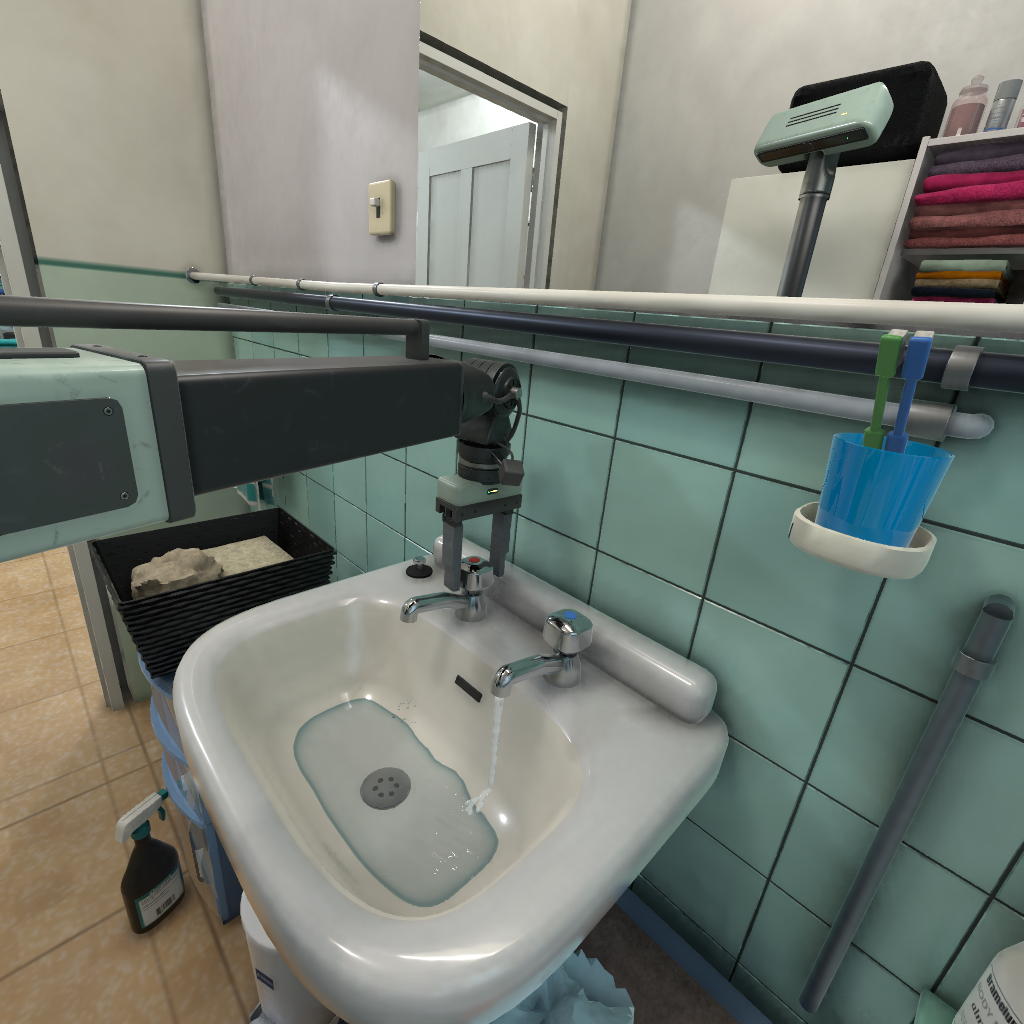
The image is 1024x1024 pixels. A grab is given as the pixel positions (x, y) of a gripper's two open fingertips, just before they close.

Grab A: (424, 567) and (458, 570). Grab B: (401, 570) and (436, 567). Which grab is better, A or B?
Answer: B

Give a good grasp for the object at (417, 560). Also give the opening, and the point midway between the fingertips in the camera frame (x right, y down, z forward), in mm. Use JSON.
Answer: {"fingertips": [[401, 570], [436, 572]], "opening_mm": 58, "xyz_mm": [-152, 97, 844]}

